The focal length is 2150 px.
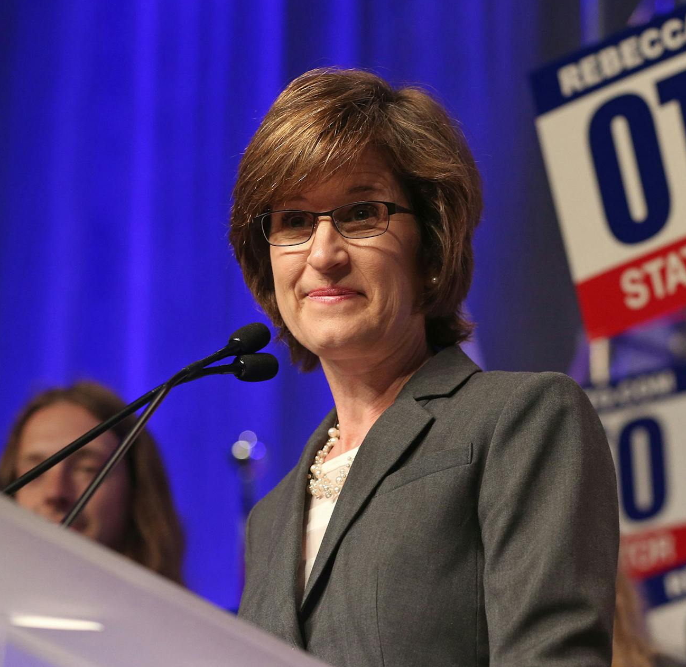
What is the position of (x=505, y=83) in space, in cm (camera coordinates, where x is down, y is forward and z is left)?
(-82, 704, -53)

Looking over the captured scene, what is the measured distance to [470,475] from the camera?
2467 millimetres

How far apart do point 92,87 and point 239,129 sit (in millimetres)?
905

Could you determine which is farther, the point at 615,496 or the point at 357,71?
the point at 357,71

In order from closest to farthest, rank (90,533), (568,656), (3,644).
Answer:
(3,644) → (568,656) → (90,533)

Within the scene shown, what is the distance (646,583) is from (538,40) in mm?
1885

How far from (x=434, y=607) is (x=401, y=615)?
38 mm

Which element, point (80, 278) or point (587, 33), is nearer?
point (587, 33)

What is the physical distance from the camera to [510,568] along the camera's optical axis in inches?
89.0

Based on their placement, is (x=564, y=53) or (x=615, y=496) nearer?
(x=615, y=496)

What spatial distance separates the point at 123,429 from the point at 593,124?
1.74 m

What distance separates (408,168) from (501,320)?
12.6 feet

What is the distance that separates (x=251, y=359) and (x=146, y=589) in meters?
1.77

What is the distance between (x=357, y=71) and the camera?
3.24 m

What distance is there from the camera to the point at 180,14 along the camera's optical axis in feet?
28.9

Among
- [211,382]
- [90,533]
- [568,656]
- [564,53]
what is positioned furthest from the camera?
[211,382]

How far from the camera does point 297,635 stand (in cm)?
261

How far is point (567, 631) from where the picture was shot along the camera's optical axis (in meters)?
2.11

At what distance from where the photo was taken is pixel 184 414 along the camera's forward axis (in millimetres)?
8202

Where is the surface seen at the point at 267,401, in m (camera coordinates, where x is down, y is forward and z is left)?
(0.25, 7.85, 0.28)

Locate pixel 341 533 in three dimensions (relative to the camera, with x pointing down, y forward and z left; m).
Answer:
(0.24, 2.62, 0.00)

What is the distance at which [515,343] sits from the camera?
6778 millimetres

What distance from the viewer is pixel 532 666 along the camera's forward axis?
207cm
